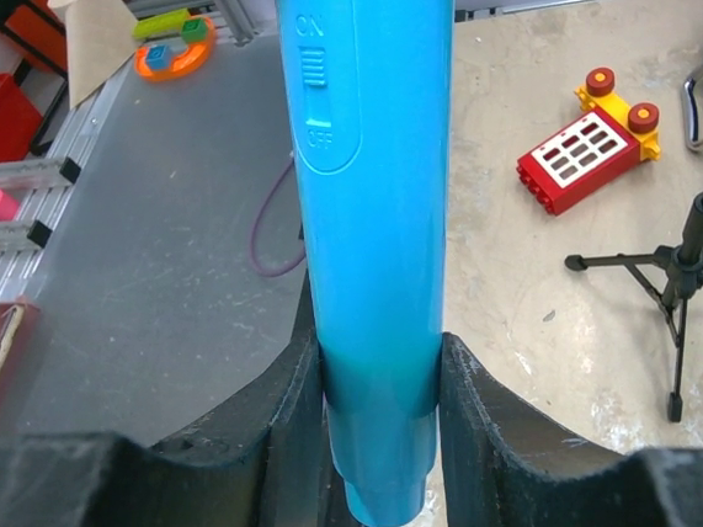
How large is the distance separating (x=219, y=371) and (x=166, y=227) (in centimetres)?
22.8

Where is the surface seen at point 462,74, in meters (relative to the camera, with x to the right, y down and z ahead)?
(0.140, -0.237, 0.670)

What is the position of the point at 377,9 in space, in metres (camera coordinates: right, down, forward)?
(0.004, -0.042, 0.089)

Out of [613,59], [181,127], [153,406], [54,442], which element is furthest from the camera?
[181,127]

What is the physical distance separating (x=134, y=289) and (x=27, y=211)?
279 mm

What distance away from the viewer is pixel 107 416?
1.882 ft

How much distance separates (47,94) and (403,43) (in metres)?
3.022

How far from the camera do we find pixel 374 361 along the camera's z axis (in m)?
0.123

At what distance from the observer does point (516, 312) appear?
49.0 centimetres

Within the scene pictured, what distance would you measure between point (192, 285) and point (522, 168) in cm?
38.7

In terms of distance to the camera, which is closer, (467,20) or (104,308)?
(104,308)

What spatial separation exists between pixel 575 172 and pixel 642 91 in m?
0.160

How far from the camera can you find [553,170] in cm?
51.2

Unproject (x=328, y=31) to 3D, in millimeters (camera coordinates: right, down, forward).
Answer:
(-4, -39, 92)

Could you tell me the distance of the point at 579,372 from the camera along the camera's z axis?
0.445 m

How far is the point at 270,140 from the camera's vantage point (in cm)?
70.9

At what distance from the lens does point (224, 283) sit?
24.16 inches

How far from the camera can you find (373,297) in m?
0.115

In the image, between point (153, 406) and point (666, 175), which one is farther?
point (153, 406)

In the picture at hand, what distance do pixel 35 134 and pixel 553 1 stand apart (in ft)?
8.247

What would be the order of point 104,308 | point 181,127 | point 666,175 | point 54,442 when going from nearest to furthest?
point 54,442 → point 666,175 → point 104,308 → point 181,127

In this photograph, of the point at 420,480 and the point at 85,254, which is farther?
the point at 85,254

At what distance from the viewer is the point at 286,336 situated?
55.1cm
